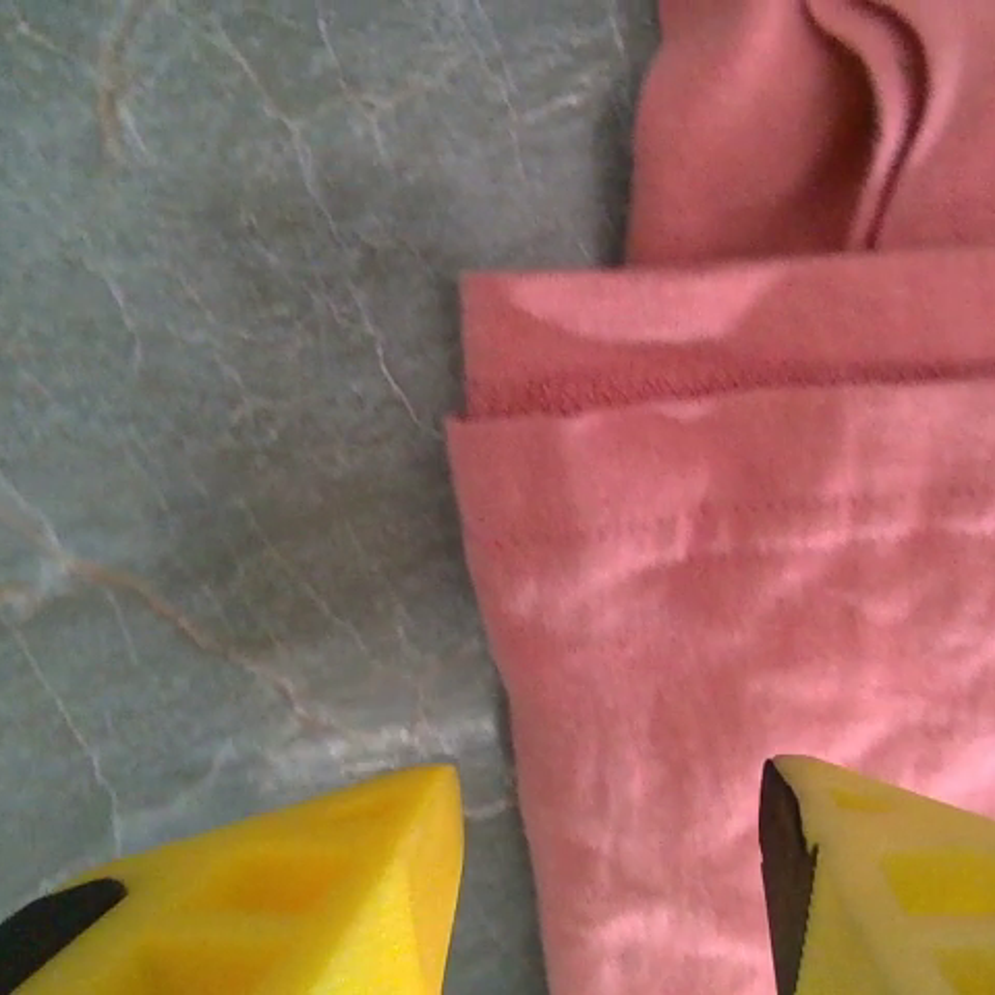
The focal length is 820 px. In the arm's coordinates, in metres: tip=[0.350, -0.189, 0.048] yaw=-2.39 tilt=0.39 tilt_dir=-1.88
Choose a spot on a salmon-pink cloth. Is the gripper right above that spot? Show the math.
Salmon-pink cloth: at (911, 513)
Where the gripper would land: (546, 689)
Offset right in the image: about 0.059 m
Offset up in the image: about 0.021 m
Image right, in the arm's axes = (cos(yaw), sin(yaw)) = (cos(-2.39), sin(-2.39)) = (-0.731, -0.683)
Image up, in the arm's axes = (-sin(yaw), cos(yaw)) = (0.683, -0.731)
Move = offset right * image right + offset up * image up = 0.059 * (-0.731, -0.683) + 0.021 * (0.683, -0.731) = (-0.029, -0.056) m
Target = tip + move = (0.350, -0.189) + (-0.029, -0.056) = (0.321, -0.245) m
Length of the move = sqrt((-0.029)^2 + (-0.056)^2) = 0.063 m
Lined up (within 0.02 m)? 0.063 >= 0.02, so no
